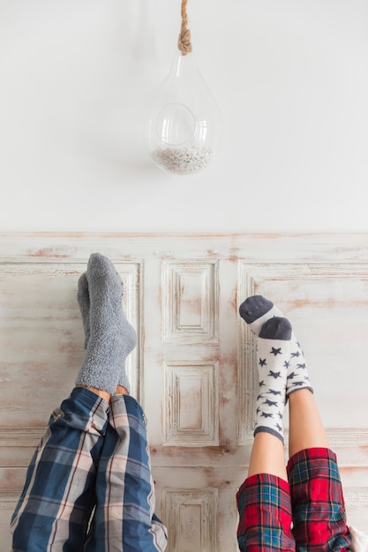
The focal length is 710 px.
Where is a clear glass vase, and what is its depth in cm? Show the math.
Pixel: (184, 120)
Opposite edges: (182, 174), (186, 55)
Size in pixels = sqrt((186 - 182)**2 + (174 - 55)**2) = 119 px
Physical size ~ 23.0 cm
Depth = focal length * physical size / size in pixels = 710 * 23.0 / 119 = 137.2 cm
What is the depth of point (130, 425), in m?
1.337
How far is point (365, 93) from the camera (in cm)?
146.5
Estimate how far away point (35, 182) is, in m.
1.461
